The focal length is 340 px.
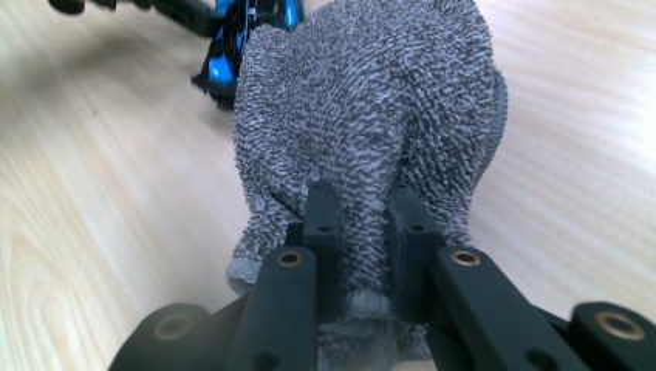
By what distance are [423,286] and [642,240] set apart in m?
0.144

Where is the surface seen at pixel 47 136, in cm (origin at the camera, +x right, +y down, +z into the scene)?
(-20.5, -3.5, 24.4)

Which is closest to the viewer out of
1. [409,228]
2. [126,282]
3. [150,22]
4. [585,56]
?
[409,228]

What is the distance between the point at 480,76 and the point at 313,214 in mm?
57

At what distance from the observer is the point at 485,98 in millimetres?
88

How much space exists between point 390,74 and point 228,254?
132 millimetres

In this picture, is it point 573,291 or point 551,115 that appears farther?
point 551,115

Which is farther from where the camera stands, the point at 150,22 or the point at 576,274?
the point at 150,22

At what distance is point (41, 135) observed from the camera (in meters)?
0.246

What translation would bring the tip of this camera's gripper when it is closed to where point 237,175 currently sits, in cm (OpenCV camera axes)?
(-6.3, -1.2, 8.9)

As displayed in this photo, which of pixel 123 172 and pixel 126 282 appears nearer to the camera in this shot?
pixel 126 282

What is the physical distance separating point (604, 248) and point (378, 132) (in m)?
0.138

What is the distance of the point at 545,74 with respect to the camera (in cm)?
20.3

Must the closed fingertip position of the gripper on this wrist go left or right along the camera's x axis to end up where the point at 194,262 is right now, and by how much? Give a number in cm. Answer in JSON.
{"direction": "left", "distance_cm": 8.0}

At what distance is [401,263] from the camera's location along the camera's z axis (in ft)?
0.242

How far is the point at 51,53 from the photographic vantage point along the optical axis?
0.296 m

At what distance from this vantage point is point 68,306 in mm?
177

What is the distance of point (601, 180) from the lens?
16.7 centimetres

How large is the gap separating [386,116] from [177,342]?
0.218 ft

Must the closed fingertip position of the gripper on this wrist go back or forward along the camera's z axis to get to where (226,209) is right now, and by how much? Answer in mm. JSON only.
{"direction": "forward", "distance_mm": 79}

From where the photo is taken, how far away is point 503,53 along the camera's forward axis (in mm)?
216

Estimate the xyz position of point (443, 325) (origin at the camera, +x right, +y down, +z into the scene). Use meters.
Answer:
(0.023, 0.028, 0.067)

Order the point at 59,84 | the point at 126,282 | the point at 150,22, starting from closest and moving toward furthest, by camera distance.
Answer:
the point at 126,282 < the point at 59,84 < the point at 150,22

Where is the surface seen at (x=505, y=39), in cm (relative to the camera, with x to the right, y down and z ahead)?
(11.8, -9.7, 22.2)

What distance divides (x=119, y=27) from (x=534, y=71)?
0.336 meters

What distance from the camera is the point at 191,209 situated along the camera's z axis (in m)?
0.195

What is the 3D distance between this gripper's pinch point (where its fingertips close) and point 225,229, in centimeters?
10.0
